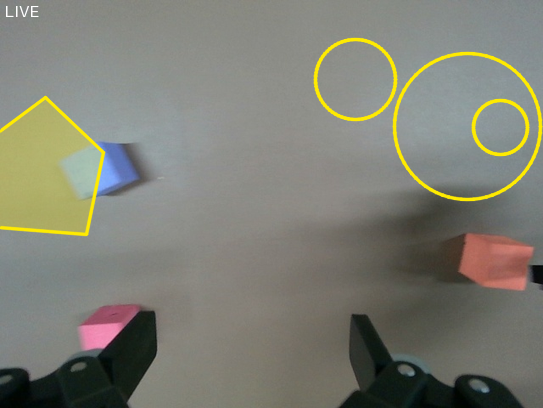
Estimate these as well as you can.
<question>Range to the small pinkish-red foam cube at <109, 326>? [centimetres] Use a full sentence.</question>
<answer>The z-distance from the camera to the small pinkish-red foam cube at <109, 326> is 46.4 centimeters.</answer>
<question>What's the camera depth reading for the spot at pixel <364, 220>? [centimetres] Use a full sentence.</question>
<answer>Seen from the camera, the spot at pixel <364, 220> lies at a depth of 49.9 centimeters.</answer>
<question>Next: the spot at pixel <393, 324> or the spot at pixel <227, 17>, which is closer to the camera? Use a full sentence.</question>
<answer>In this photo, of the spot at pixel <393, 324> and the spot at pixel <227, 17>, the one closer to the camera is the spot at pixel <227, 17>.</answer>
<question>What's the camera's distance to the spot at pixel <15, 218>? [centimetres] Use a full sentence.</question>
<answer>The z-distance from the camera to the spot at pixel <15, 218> is 50.0 centimeters.</answer>
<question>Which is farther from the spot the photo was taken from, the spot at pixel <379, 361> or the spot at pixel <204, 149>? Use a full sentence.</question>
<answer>Of the spot at pixel <379, 361> and the spot at pixel <204, 149>, the more remote from the camera is the spot at pixel <204, 149>.</answer>
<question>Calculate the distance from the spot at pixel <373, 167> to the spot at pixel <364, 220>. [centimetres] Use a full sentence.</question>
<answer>The real-world distance between the spot at pixel <373, 167> and the spot at pixel <364, 220> is approximately 8.0 centimeters.</answer>
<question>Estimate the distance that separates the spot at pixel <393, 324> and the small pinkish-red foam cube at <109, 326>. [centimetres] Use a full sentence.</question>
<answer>The Euclidean distance from the spot at pixel <393, 324> to the small pinkish-red foam cube at <109, 326> measures 43.1 centimeters.</answer>
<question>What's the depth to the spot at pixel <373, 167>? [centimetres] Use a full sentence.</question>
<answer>The depth at the spot at pixel <373, 167> is 48.6 centimeters.</answer>
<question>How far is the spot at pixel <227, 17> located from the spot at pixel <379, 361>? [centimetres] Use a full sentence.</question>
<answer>The Euclidean distance from the spot at pixel <227, 17> to the spot at pixel <379, 361> measures 47.4 centimeters.</answer>
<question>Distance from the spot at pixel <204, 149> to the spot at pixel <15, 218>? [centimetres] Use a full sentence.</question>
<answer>The spot at pixel <204, 149> lies at a distance from the spot at pixel <15, 218> of about 31.1 centimeters.</answer>
